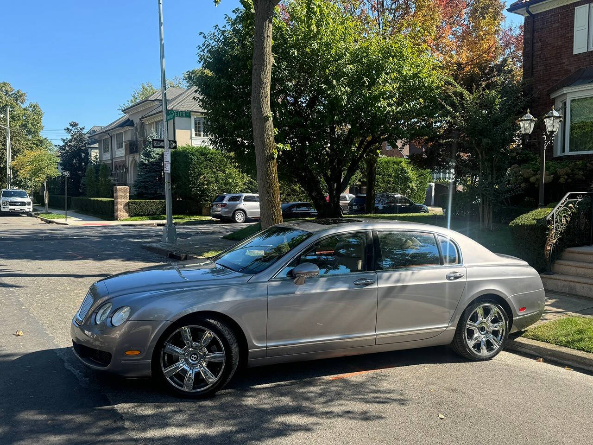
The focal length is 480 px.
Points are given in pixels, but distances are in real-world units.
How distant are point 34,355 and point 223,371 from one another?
233cm

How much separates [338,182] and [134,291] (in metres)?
13.4

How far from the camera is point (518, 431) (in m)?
3.67

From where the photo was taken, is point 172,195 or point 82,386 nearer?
point 82,386

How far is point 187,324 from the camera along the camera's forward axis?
13.4 ft

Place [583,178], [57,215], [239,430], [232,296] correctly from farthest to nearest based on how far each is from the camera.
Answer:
[57,215] > [583,178] > [232,296] > [239,430]

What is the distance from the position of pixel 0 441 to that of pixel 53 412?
48 cm

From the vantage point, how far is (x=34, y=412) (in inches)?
148

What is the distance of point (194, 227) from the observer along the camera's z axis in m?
23.5

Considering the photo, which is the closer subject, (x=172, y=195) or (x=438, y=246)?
(x=438, y=246)

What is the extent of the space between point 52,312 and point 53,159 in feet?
139

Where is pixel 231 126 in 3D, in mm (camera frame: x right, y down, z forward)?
(-1933, -2855, 14250)

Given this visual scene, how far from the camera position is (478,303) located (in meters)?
5.20

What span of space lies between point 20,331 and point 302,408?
12.8ft

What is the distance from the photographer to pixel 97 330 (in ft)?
13.2

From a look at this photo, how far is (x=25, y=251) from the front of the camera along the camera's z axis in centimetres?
1384

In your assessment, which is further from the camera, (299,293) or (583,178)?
(583,178)

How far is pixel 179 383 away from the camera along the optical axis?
4090 mm

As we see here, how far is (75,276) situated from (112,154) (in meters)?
43.8

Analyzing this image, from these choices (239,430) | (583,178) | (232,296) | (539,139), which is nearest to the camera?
(239,430)

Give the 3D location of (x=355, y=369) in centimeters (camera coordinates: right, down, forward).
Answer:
(61, 151, 494)

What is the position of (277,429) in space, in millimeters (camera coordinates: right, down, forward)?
(-144, 1552, 3592)

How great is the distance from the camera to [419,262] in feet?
16.6
